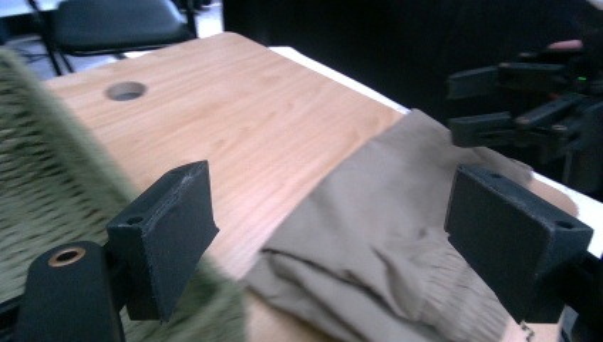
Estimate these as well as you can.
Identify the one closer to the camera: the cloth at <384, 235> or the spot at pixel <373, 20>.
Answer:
The cloth at <384, 235>
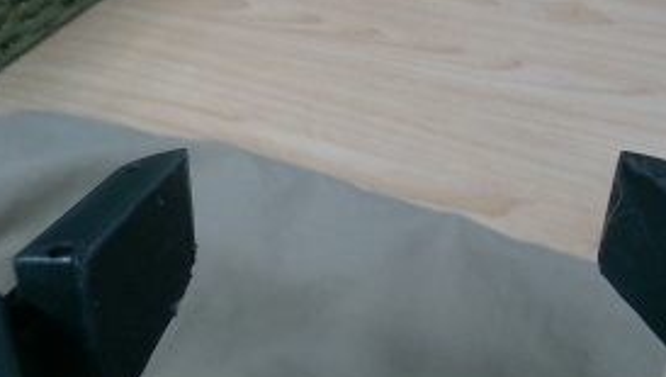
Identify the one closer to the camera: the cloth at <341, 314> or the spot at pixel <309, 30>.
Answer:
The cloth at <341, 314>
